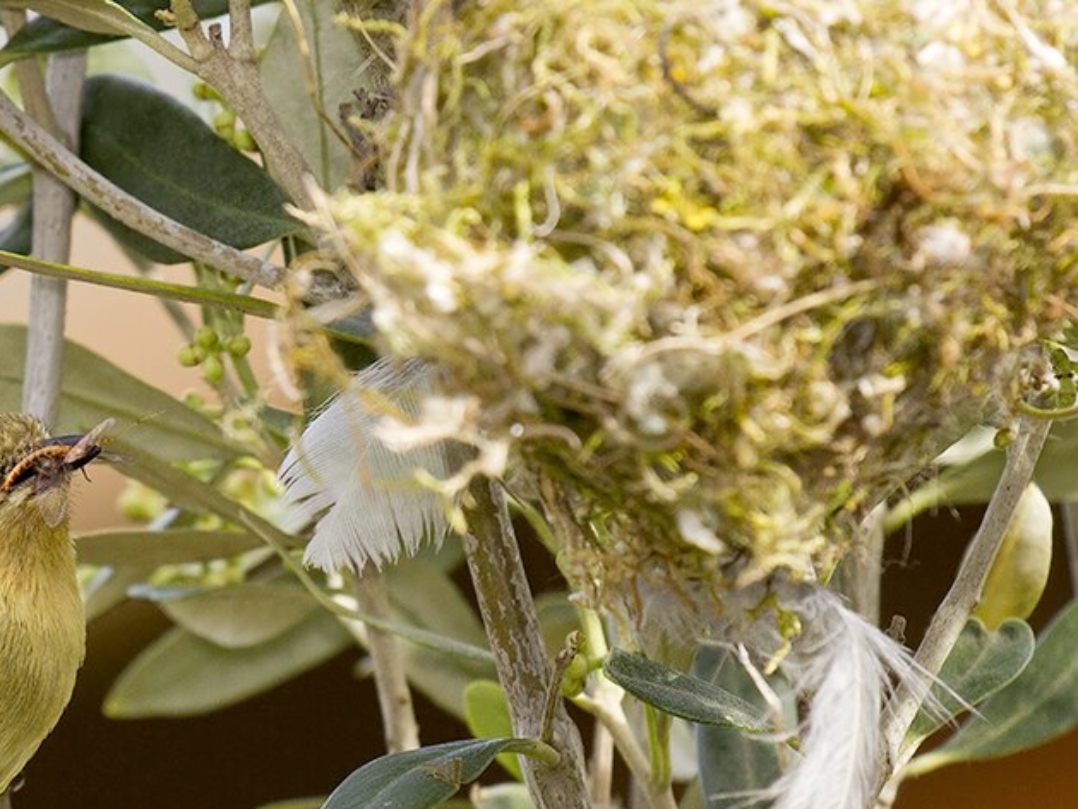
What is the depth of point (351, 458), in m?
3.91
